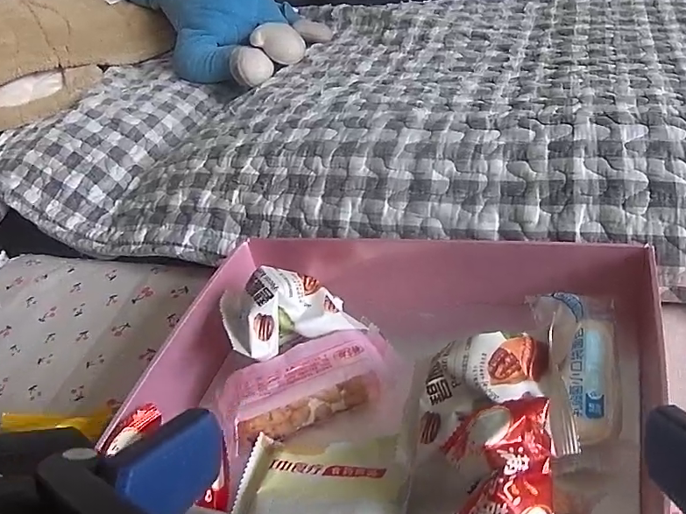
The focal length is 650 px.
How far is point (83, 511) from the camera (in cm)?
7.0
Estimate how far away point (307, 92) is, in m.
0.587
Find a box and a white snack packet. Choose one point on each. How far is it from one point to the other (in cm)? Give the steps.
Box: pixel (425, 292), depth ≈ 40.1 cm
White snack packet: pixel (279, 304), depth ≈ 34.4 cm
Offset across the image ≈ 7.8 cm
Depth offset = 40.1 - 34.4 = 5.7 cm
Total distance = √(offset across the image² + depth offset²) = √(7.8² + 5.7²) = 9.7 cm
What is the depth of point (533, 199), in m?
0.401
